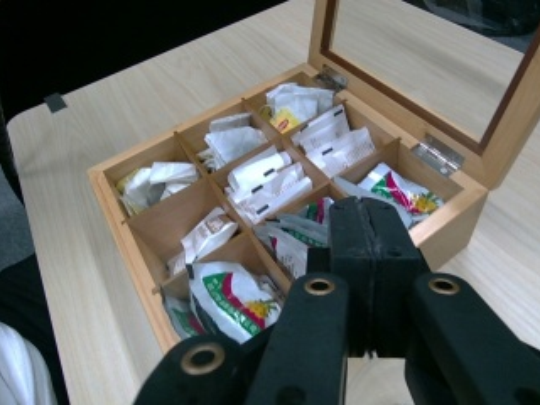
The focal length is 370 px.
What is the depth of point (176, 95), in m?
0.495
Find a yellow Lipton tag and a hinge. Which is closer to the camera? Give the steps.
Yellow Lipton tag: at (284, 120), depth ≈ 34.0 cm
Hinge: at (437, 156), depth ≈ 28.0 cm
Comparison: 28.0 < 34.0
Closer to the camera: hinge
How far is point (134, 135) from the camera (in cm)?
45.0
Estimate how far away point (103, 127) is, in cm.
46.7
